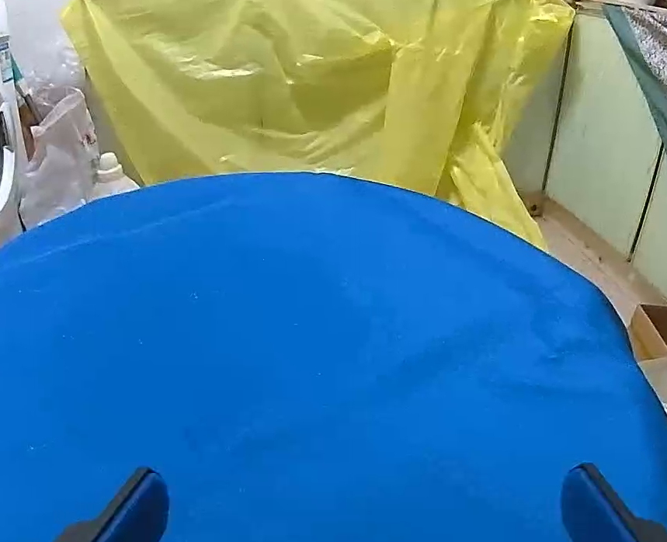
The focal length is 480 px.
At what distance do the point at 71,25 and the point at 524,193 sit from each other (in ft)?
4.648

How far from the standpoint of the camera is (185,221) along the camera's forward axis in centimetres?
39.1

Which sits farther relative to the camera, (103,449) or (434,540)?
(103,449)

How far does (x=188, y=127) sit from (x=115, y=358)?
0.976 meters

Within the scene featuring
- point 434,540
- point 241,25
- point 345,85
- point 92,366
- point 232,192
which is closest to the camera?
point 434,540

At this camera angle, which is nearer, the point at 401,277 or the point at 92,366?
the point at 92,366

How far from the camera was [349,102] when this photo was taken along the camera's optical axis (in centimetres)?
118.5

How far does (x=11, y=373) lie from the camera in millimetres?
232

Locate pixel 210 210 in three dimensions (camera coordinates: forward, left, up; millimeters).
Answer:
(407, 108, 54)

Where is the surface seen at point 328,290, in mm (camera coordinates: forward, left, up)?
(302, 3, -12)

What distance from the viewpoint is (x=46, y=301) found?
0.295m

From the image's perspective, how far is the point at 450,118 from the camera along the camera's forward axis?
3.924 feet

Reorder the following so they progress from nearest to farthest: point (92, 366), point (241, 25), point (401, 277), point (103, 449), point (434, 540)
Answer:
point (434, 540) → point (103, 449) → point (92, 366) → point (401, 277) → point (241, 25)

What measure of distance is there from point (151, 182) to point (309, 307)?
3.210 ft

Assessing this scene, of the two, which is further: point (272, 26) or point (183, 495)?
point (272, 26)

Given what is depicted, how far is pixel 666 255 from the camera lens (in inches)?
37.31

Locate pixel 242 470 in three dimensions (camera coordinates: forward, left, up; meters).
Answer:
(0.185, 0.039, -0.083)

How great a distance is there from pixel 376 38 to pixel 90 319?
3.406 feet

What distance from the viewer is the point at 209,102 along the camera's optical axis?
3.645 feet

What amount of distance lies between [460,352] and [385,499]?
0.103m

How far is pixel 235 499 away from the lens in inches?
6.80

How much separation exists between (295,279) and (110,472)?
17.1 centimetres

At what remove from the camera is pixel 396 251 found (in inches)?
13.52
